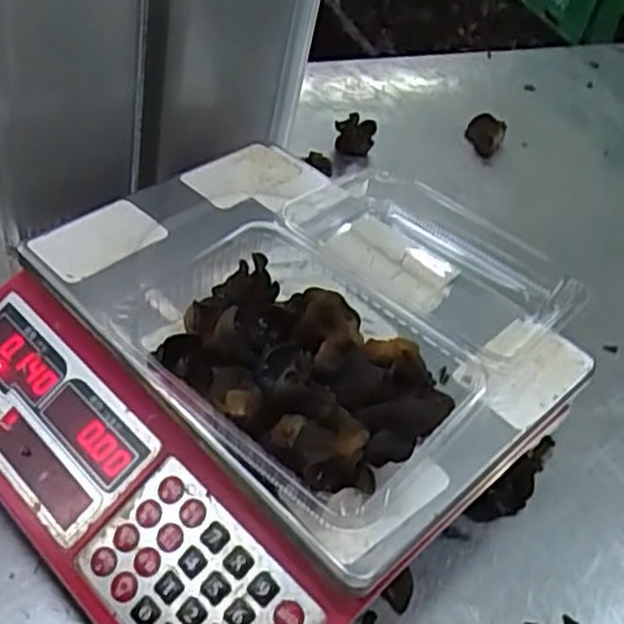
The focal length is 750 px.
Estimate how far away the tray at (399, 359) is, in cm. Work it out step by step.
Edge pixels: (143, 191), (465, 510)
Actual size ≈ 26.9 cm
Apparent size = √((465 − 143)² + (510 − 191)²) = 453 px
Depth = focal length × actual size ÷ apparent size = 750 × 26.9 ÷ 453 = 44.5 cm
